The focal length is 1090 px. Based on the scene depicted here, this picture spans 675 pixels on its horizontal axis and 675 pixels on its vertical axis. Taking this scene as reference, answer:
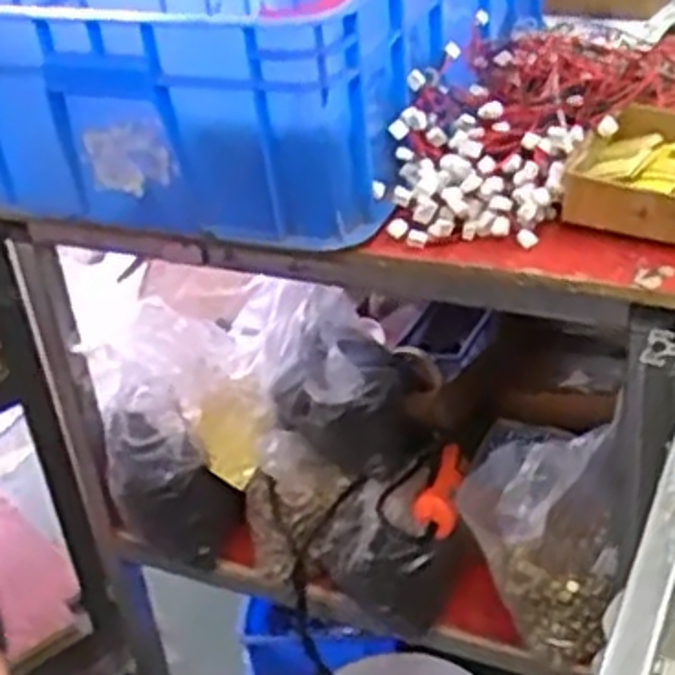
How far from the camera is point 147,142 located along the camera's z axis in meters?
0.902

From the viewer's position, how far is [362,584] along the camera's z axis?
1.127 metres

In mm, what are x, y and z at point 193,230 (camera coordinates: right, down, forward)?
(-124, -93, 945)

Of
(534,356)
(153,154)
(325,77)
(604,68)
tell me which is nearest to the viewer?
(325,77)

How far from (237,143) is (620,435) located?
1.363 ft

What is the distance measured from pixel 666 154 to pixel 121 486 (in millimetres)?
671

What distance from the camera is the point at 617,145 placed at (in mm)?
917

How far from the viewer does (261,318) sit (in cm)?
143.0

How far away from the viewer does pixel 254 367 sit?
116.6 centimetres

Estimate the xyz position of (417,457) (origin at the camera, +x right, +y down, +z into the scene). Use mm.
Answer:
(91, 136, 1234)

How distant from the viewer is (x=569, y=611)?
102.1 centimetres

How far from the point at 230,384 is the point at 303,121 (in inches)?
16.08

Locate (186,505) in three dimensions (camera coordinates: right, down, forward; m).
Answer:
(-0.165, 0.183, 1.200)

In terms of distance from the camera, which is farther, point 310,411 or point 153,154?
point 310,411

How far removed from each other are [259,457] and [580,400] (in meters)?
0.365

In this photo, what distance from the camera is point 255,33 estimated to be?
30.91 inches

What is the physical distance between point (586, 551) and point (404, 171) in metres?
0.441

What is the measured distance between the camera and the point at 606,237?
0.845 meters

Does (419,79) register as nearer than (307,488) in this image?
Yes

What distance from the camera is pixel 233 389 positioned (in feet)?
3.834

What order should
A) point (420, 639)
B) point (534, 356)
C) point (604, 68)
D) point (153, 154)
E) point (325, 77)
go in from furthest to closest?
point (534, 356) → point (420, 639) → point (604, 68) → point (153, 154) → point (325, 77)

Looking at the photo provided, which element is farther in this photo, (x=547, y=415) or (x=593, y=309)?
(x=547, y=415)

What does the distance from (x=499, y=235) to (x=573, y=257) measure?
61mm
